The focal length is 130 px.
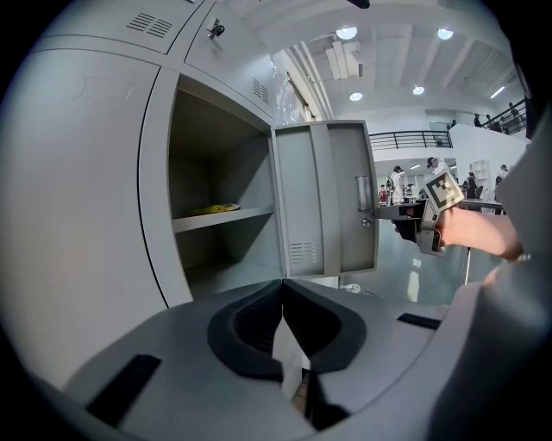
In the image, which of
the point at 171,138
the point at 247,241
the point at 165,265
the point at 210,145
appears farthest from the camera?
the point at 247,241

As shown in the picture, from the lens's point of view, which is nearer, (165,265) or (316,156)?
(165,265)

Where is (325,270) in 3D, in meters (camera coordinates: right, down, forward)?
(0.137, 0.150, 0.350)

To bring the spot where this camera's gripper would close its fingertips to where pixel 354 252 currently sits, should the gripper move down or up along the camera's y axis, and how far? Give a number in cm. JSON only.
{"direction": "down", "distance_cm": 4.1}

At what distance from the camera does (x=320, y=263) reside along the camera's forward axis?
355 millimetres

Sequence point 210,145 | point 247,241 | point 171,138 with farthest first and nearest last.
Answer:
point 247,241 → point 210,145 → point 171,138

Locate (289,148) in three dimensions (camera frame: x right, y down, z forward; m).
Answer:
(0.030, -0.189, 0.323)

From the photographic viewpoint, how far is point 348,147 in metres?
0.291

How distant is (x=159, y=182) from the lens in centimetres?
10.9

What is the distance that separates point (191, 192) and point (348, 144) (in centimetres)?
57.3

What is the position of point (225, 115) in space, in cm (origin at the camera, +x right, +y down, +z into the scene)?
(-11.2, -22.1, 22.4)

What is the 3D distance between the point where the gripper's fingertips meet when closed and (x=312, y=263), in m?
0.278

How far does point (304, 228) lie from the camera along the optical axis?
0.352 metres

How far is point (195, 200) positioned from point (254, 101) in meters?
0.429

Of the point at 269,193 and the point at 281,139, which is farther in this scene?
the point at 269,193

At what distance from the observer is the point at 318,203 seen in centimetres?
33.1

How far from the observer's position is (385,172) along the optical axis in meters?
4.295

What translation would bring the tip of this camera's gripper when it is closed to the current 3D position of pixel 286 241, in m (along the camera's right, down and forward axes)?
(0.016, 0.009, 0.245)

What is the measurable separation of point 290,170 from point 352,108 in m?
6.907

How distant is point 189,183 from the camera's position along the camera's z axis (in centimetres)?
45.9

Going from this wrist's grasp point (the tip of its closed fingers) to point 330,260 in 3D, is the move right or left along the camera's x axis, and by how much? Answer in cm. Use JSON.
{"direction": "right", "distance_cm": 14.0}

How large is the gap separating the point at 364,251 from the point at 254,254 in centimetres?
35.8

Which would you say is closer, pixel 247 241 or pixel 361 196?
pixel 361 196

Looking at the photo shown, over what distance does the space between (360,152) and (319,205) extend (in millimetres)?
184

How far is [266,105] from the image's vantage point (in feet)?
0.933

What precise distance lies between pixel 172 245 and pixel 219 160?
0.453 meters

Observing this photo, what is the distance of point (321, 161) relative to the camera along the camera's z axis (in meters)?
0.307
